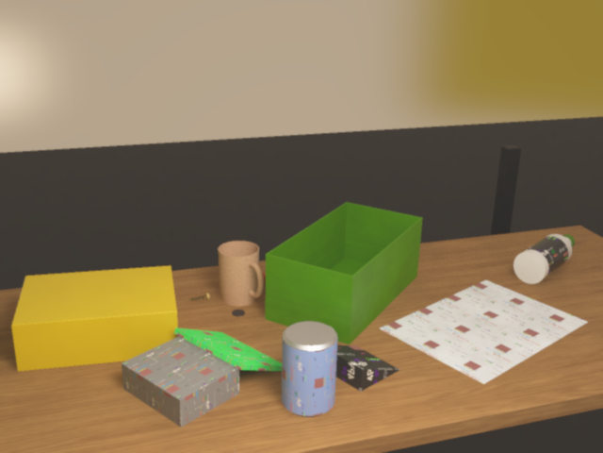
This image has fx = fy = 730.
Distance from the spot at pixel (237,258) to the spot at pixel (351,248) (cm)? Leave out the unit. 30
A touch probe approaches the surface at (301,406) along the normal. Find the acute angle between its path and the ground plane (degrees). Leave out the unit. 0
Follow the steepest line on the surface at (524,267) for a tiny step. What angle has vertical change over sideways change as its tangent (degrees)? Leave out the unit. 90
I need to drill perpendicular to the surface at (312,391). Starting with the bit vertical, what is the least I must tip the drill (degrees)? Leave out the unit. 90
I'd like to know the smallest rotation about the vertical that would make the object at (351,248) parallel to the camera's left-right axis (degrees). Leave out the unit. 61
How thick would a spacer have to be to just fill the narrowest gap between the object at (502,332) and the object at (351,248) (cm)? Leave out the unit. 2
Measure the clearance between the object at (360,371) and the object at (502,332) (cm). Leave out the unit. 7
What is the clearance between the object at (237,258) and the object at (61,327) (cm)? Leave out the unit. 8
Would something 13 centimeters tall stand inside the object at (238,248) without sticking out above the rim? no
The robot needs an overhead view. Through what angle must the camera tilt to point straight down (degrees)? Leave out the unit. 68
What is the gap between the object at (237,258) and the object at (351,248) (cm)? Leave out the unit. 2
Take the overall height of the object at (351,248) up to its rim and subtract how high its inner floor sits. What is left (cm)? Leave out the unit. 12
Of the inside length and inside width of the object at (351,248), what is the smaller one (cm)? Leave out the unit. 15
